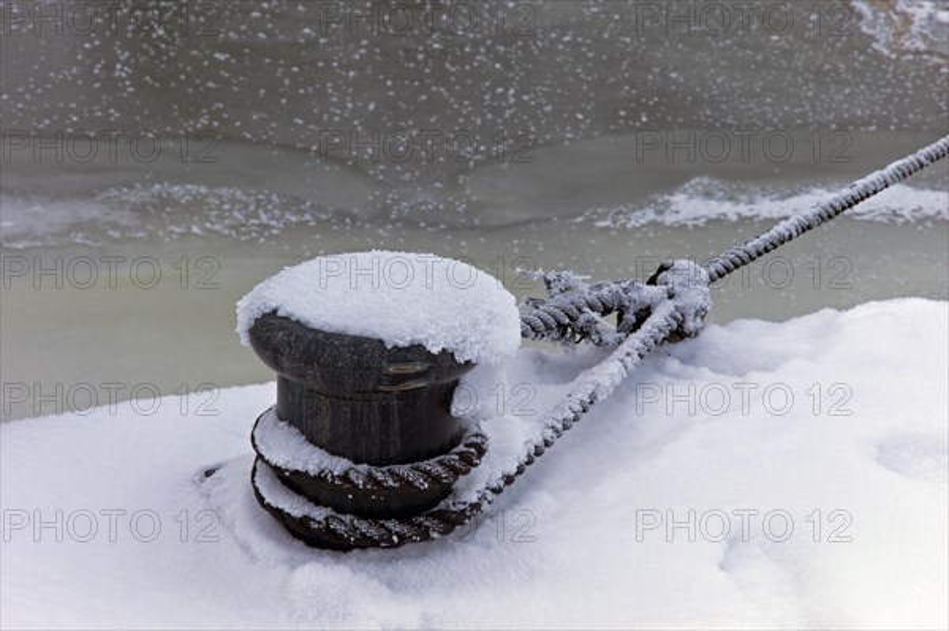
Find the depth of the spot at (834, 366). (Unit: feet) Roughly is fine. 10
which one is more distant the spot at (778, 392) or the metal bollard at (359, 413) spot at (778, 392)
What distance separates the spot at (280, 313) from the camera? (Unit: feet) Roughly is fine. 8
